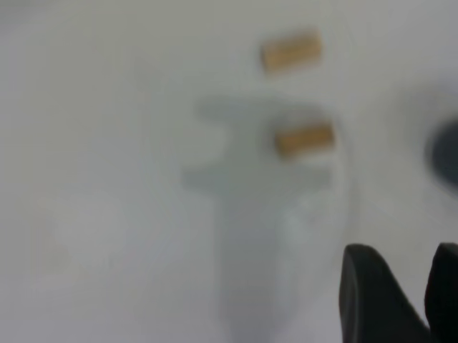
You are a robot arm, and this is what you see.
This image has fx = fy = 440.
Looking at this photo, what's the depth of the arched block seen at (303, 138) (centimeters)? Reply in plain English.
The distance from the camera to the arched block seen at (303, 138) is 47.2 centimeters.
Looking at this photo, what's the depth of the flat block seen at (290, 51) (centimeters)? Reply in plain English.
The distance from the camera to the flat block seen at (290, 51) is 48.2 centimeters.
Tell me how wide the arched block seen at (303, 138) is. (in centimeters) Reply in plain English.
The arched block seen at (303, 138) is approximately 2.5 centimeters in width.
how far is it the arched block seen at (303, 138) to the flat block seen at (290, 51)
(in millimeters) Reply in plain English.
From the arched block seen at (303, 138) to the flat block seen at (290, 51) it is 98 millimeters.
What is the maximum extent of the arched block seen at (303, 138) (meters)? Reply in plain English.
Lengthwise, the arched block seen at (303, 138) comes in at around 0.062 meters.
